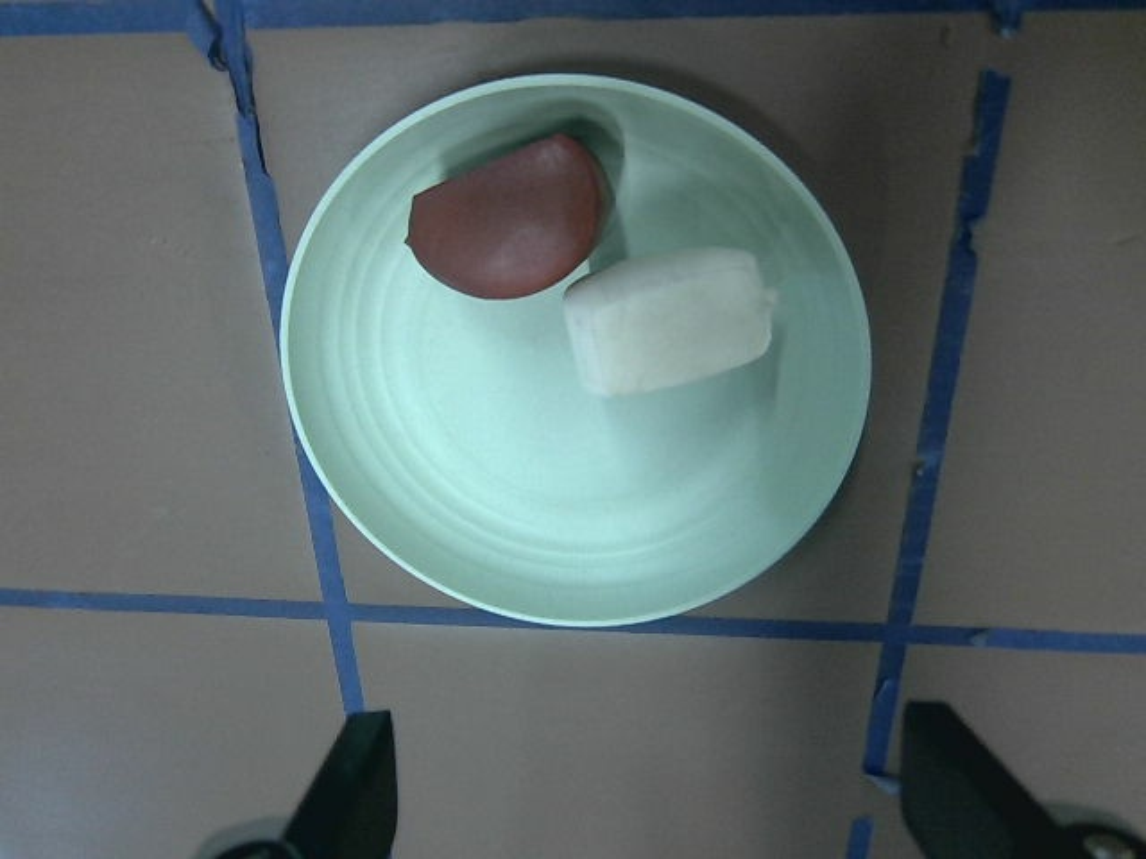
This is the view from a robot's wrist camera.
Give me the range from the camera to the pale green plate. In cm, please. about 32.6 centimeters
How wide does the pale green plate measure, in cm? about 19.4 centimeters
